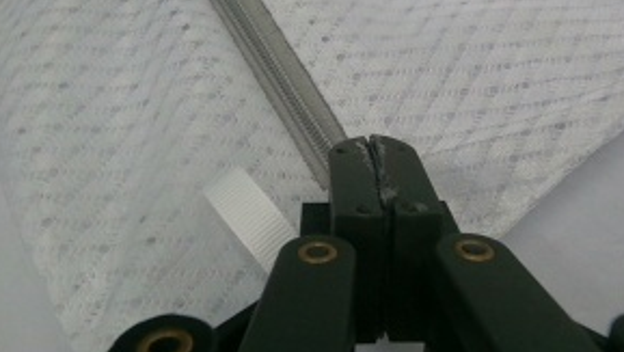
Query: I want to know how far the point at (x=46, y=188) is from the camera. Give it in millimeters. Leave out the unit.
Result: 109
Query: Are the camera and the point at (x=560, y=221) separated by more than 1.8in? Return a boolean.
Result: True
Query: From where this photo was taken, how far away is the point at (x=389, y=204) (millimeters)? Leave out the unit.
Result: 78
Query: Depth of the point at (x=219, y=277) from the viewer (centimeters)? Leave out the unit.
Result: 9
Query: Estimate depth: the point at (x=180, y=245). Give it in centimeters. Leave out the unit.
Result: 10
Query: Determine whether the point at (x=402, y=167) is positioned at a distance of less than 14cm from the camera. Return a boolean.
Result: True
